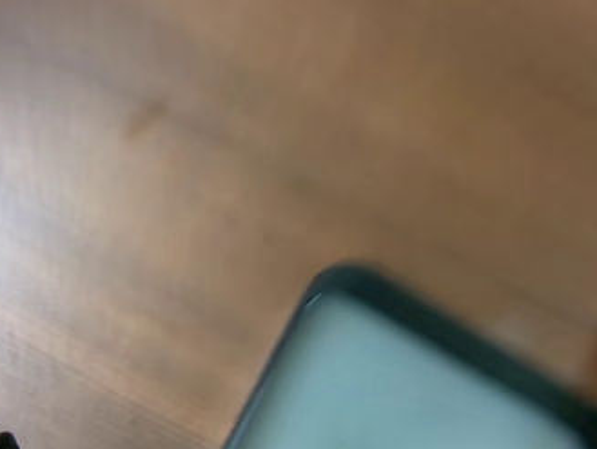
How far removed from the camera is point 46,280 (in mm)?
262

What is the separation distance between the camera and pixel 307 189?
0.997ft

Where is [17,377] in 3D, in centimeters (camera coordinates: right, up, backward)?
(-11.8, -6.4, -24.8)

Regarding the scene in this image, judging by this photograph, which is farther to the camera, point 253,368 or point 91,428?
point 253,368

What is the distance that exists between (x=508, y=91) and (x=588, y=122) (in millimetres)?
57

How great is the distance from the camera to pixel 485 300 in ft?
1.017

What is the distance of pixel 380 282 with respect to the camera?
11.69 inches

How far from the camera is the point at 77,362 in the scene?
0.255 meters

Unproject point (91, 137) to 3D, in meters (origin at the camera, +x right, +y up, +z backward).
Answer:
(-0.098, 0.041, -0.285)

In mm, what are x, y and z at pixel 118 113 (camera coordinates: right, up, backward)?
(-87, 53, -291)

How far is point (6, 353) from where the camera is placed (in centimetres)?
25.0

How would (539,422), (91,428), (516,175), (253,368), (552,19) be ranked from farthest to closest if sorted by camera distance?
(552,19) > (516,175) > (539,422) > (253,368) > (91,428)

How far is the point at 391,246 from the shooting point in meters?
0.306

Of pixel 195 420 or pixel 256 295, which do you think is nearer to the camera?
pixel 195 420

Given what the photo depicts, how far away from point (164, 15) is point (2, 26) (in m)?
0.076

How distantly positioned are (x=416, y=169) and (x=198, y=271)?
0.427ft

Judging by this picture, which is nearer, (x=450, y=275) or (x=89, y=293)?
(x=89, y=293)

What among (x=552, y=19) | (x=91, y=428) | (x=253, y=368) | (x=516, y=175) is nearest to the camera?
(x=91, y=428)

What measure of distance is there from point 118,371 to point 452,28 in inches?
10.53

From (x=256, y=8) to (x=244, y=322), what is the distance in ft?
0.557

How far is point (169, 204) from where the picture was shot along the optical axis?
0.285m

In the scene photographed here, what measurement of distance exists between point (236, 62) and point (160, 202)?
0.086 metres

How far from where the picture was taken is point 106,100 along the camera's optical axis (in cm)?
29.1
